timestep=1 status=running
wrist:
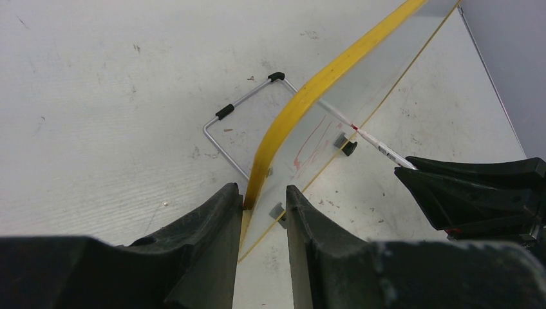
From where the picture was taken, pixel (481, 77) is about 68.6cm away.
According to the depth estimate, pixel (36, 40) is 31.1cm from the camera.
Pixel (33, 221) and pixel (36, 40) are 20.1cm apart.
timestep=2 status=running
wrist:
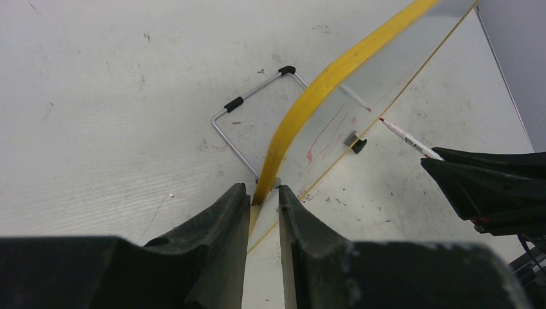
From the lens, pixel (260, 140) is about 37.7cm away.
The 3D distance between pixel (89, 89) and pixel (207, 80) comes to 13.5cm.
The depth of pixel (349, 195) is 41.8cm.
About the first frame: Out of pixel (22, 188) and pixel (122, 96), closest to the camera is pixel (22, 188).
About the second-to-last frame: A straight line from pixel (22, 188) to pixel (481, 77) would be 90.4cm long.
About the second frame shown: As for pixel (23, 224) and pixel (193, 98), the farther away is pixel (193, 98).
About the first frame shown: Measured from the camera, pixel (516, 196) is 24.1cm away.
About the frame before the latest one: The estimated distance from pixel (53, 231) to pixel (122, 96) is 16.3cm.
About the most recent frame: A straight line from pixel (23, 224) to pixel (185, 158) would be 16.3cm long.
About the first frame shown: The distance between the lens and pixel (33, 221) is 26.8cm.
